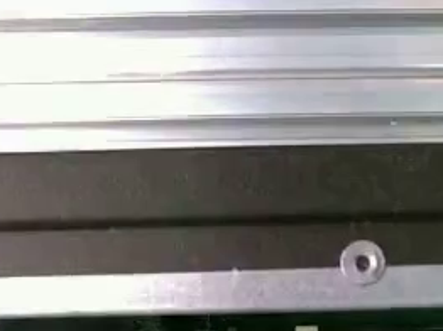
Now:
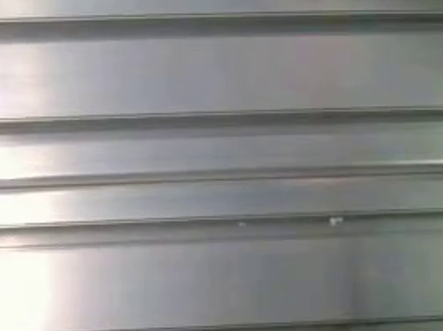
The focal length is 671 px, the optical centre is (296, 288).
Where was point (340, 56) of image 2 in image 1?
out of view
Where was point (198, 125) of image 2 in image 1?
[359, 18]
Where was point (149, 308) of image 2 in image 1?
hidden
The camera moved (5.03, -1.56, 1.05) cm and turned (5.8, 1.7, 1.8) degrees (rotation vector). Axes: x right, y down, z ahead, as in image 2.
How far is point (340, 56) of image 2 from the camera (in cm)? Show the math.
Match in image 1: out of view, so can't triangulate
Depth by eye ≈ 25.6 cm
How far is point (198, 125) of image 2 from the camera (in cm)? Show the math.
Match in image 1: (359, 18)
Lens distortion: small
Without the rotation = (359, 18) rotated by (-5.8, -1.7, -1.8) degrees = (330, 93)
Parallax in x = 330 - 198 = 132 px
Pixels from centre = 330 - 296 = 34 px
Depth = (focal length * move right - pixels from centre * move ahead) / parallax = (671 * 5.03 - 34 * 1.05) / 132 = (3375.13 - 35.7) / 132 = 3339.43 / 132 = 25.3 cm
